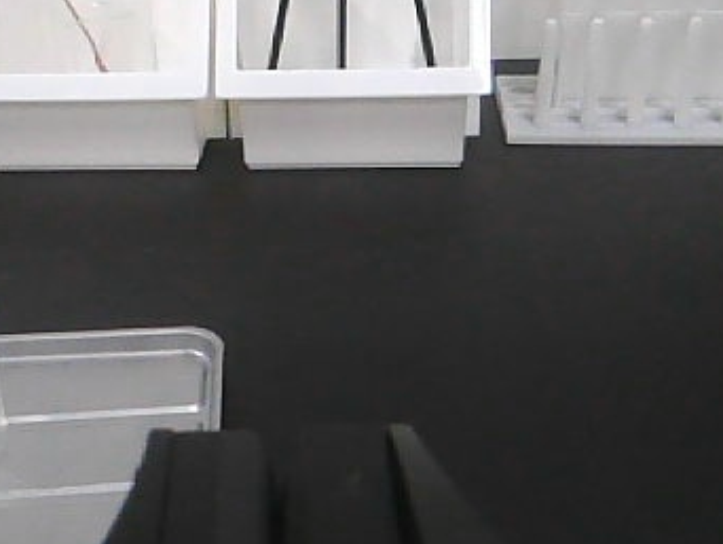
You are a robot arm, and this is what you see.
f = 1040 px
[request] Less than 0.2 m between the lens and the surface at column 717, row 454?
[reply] no
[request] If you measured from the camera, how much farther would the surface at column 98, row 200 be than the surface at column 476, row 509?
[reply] 0.218 m more distance.
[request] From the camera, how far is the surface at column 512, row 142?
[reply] It's 0.648 m away.
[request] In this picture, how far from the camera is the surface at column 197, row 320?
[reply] Estimated at 0.467 m.
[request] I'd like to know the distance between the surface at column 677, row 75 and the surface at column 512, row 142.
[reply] It's about 0.110 m.
